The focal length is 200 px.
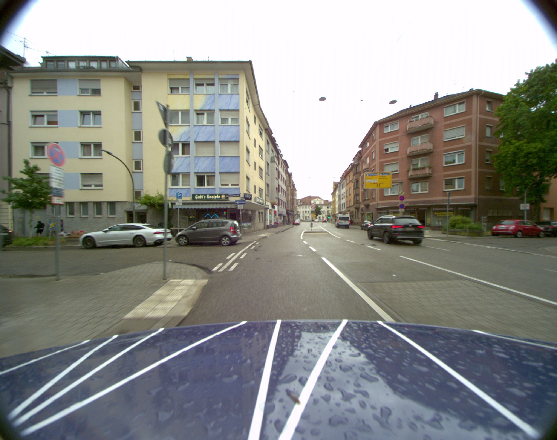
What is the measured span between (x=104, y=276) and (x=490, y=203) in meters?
36.8

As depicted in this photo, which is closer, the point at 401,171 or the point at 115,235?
the point at 115,235

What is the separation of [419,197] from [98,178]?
121 feet

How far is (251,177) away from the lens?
68.8 feet

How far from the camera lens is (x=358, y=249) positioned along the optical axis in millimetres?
11782

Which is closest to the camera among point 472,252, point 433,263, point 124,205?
point 433,263

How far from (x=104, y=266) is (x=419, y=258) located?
1298cm

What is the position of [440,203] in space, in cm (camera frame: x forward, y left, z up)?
(2562, -2111, 246)

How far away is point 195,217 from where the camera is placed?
1736 centimetres

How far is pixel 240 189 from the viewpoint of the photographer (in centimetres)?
1714

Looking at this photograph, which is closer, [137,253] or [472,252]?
[137,253]

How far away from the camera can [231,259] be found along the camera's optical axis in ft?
26.7

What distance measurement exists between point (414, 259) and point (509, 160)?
21992mm

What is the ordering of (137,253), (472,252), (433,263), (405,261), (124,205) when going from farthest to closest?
(124,205)
(472,252)
(137,253)
(405,261)
(433,263)

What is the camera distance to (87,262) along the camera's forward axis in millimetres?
8074

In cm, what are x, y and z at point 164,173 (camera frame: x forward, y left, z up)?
(475, 278, 118)

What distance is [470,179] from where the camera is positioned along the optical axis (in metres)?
23.8

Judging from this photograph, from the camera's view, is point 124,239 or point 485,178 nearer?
point 124,239

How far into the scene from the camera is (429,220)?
24.8m

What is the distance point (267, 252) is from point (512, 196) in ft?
94.5

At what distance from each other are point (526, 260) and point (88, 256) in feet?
65.5

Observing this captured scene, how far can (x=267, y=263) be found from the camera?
24.1 ft

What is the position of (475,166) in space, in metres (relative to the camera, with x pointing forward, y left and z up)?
(23.48, -23.46, 6.66)
